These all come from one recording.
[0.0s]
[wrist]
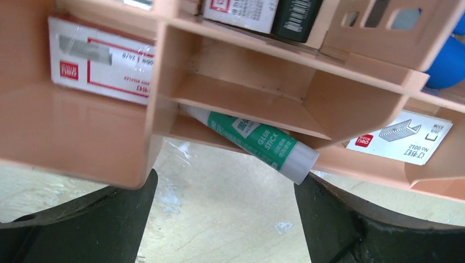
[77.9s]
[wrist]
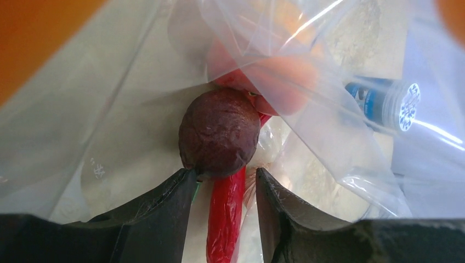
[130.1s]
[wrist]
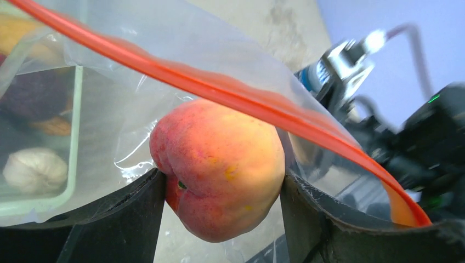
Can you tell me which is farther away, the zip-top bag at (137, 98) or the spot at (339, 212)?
I think the zip-top bag at (137, 98).
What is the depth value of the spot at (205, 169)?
Estimated at 10.6 cm.
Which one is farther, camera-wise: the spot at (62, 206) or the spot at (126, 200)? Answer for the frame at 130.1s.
The spot at (62, 206) is further away.
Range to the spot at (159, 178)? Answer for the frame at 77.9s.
17.8 cm, roughly.
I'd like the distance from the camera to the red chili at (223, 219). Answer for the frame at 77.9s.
17.9 cm, roughly.
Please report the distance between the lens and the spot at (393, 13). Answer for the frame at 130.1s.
About 50.5 cm from the camera.
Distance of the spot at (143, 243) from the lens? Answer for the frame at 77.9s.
6.7 cm from the camera.
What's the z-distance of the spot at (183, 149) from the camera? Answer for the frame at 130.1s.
I'd estimate 10.8 cm.
